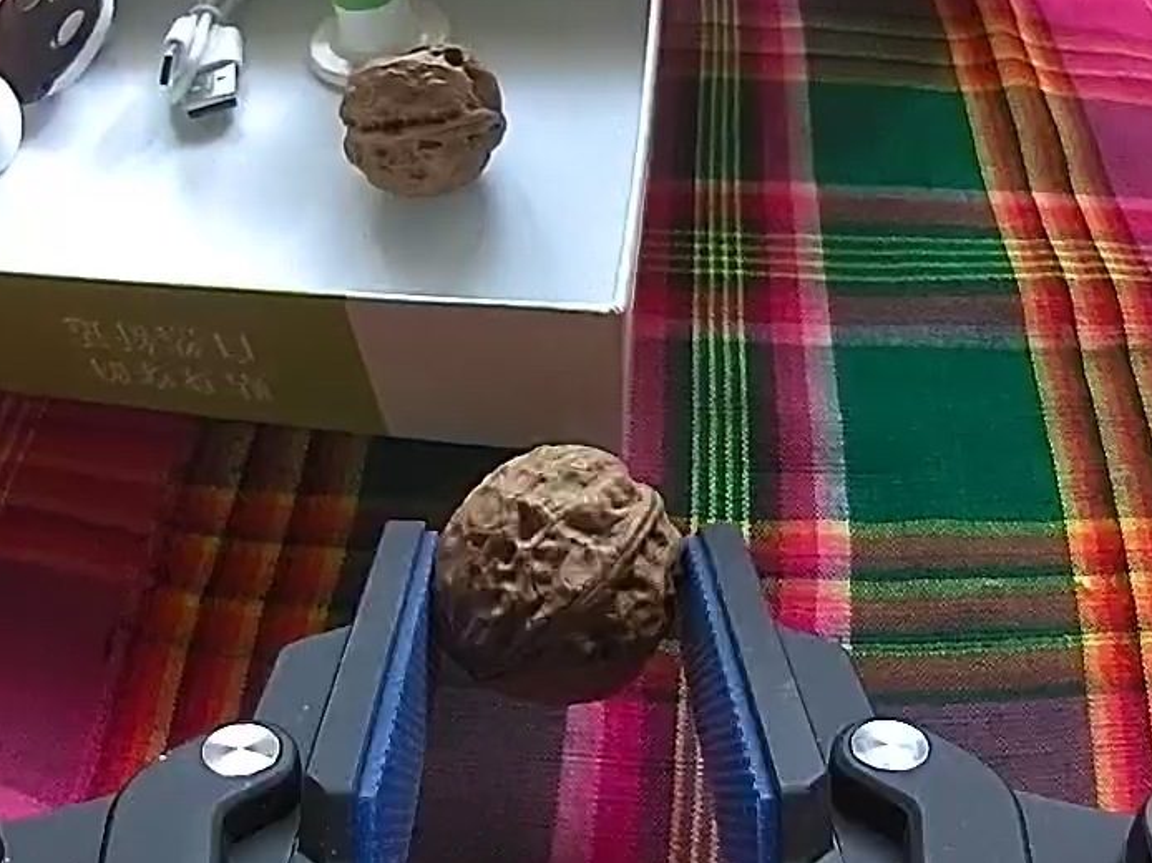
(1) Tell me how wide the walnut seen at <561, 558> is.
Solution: 2.6 cm
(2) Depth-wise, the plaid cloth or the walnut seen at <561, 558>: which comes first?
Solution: The walnut
